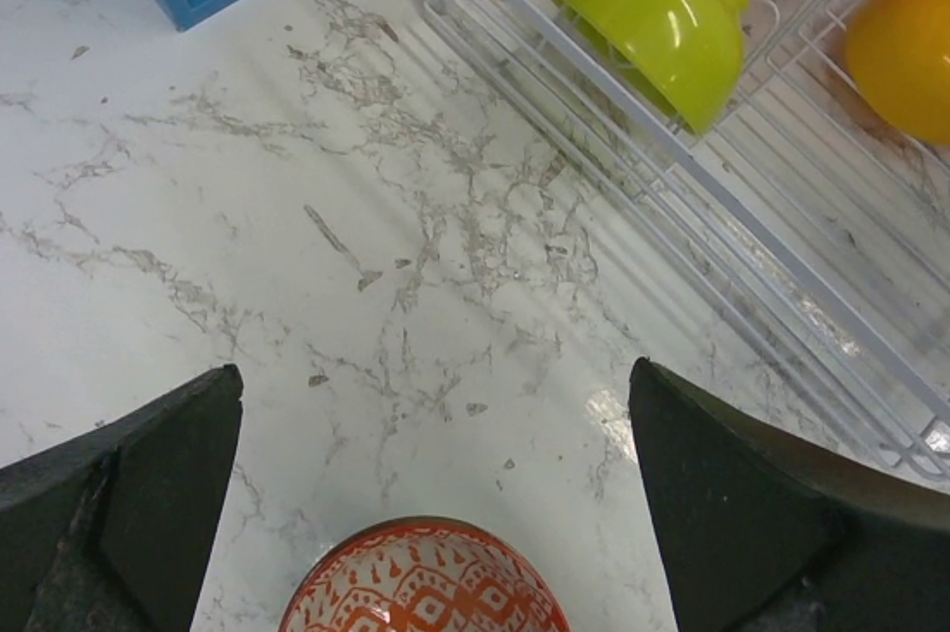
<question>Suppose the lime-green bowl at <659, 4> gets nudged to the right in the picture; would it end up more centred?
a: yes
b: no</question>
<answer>b: no</answer>
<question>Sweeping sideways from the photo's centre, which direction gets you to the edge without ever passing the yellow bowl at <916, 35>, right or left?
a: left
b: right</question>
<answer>a: left</answer>
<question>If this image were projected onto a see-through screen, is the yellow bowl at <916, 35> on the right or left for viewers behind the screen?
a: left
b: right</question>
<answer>a: left</answer>
